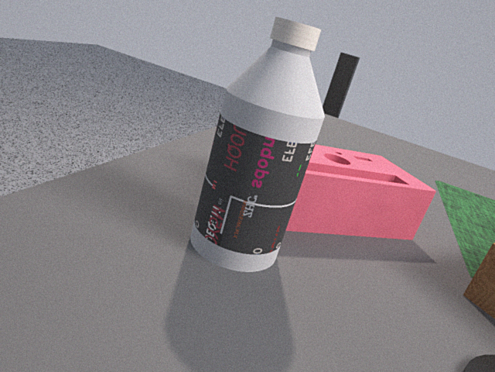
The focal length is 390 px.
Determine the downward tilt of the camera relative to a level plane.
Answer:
22 deg
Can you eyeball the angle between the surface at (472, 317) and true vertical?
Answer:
90 deg
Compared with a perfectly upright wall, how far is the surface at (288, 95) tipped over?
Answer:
33 deg
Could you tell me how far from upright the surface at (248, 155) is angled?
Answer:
0 deg
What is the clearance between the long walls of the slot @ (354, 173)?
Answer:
2 centimeters
